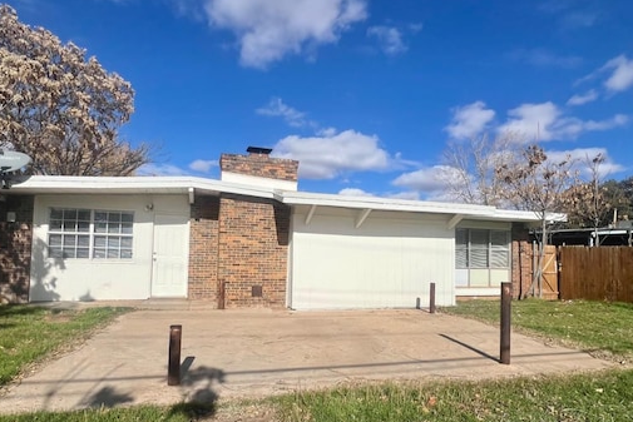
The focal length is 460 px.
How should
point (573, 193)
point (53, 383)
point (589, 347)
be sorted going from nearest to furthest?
point (53, 383) < point (589, 347) < point (573, 193)

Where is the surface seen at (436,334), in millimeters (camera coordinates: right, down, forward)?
(2098, 2170, 8165)

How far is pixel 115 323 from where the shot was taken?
8.27 m

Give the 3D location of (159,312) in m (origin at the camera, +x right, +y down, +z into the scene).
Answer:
(-3.34, 2.16, 9.74)

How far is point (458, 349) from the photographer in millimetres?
6996

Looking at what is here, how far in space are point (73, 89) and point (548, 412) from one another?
16.6 m

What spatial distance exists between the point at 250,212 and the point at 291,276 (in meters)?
1.82

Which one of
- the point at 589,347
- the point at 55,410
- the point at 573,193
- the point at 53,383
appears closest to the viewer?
the point at 55,410

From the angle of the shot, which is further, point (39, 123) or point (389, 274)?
point (39, 123)

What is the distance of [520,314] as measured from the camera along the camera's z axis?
10.8m

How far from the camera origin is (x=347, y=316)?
10224 mm

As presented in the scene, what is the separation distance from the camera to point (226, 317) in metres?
9.36

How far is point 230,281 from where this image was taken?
35.3 ft

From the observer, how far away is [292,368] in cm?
576

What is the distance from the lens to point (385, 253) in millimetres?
11753

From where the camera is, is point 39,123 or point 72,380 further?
point 39,123

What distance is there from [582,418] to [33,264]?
10.8 metres

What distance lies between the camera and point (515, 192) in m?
18.2

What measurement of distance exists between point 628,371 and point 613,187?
33218 millimetres

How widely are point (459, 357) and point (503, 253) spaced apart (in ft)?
28.5

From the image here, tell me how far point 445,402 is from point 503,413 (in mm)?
520

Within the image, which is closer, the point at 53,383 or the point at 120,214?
the point at 53,383

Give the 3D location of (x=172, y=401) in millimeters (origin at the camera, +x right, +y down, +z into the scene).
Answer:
(-1387, 1831, 4412)
